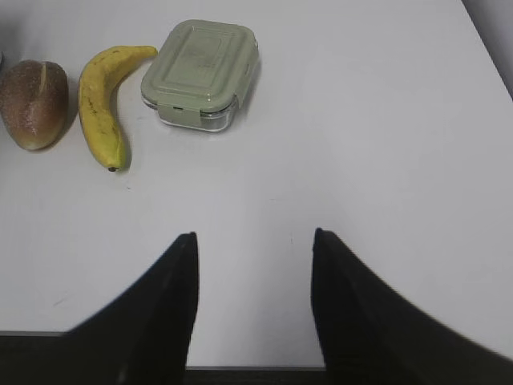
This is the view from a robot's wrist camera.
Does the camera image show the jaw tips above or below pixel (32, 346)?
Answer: Above
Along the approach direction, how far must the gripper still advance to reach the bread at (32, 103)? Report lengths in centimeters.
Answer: 31 cm
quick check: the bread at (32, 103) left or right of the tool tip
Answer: Left
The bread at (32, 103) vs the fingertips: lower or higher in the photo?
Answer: Higher
